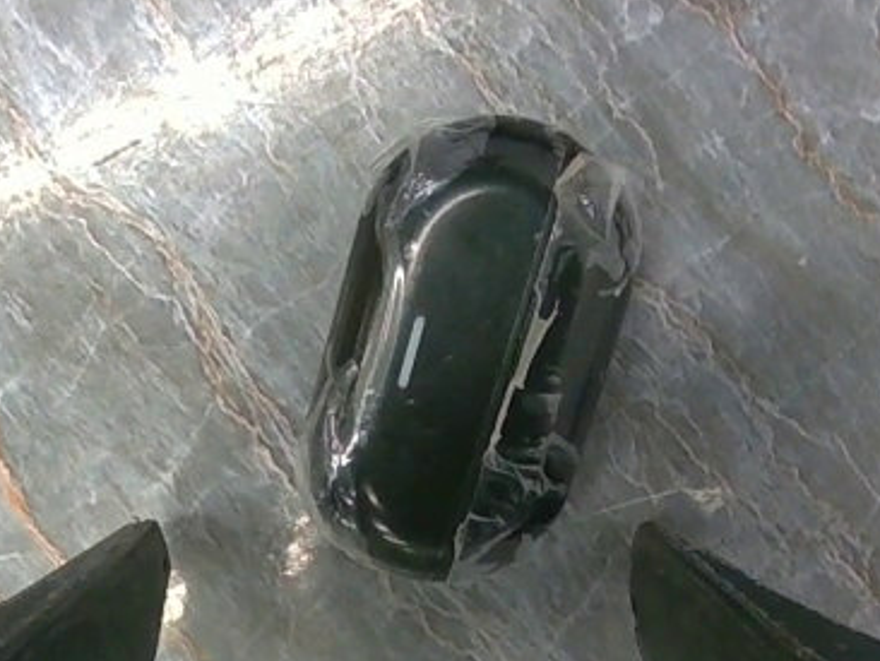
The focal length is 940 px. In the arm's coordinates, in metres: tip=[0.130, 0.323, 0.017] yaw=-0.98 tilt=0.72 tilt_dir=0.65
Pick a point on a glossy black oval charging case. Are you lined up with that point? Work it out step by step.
Glossy black oval charging case: pixel (486, 289)
Where the gripper would land if it went straight down: (396, 549)
Error right in the image ≈ 0.013 m
Error up in the image ≈ 0.041 m
Image right, in the arm's axes = (cos(yaw), sin(yaw)) = (cos(-0.98), sin(-0.98)) = (0.557, -0.830)
Image up, in the arm's axes = (-sin(yaw), cos(yaw)) = (0.830, 0.557)
Move = error right * image right + error up * image up = 0.013 * (0.557, -0.830) + 0.041 * (0.830, 0.557) = (0.041, 0.012) m
Goal = tip + move = (0.130, 0.323) + (0.041, 0.012) = (0.171, 0.335) m
Length of the move = sqrt(0.041^2 + 0.012^2) = 0.043 m
Lined up (within 0.02 m)? 0.043 >= 0.02, so no
